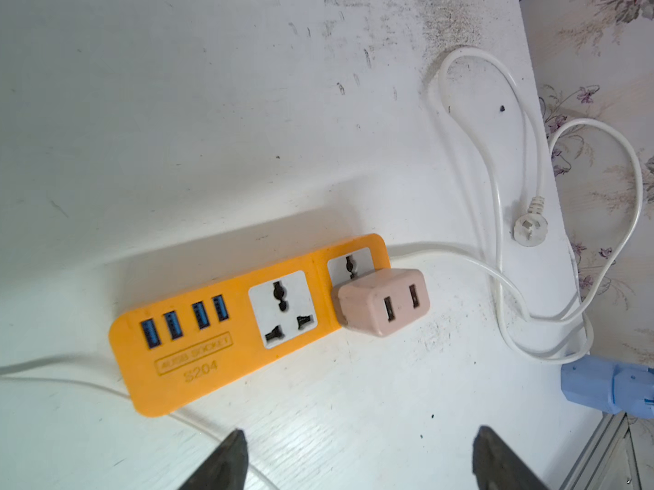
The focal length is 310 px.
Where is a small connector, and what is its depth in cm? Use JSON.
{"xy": [384, 299], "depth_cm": 16.2}
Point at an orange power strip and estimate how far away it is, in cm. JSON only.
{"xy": [198, 339], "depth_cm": 15.4}
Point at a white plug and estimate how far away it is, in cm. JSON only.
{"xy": [530, 225], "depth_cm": 34.0}
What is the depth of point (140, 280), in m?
0.17
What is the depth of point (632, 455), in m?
0.53
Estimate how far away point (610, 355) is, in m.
0.52
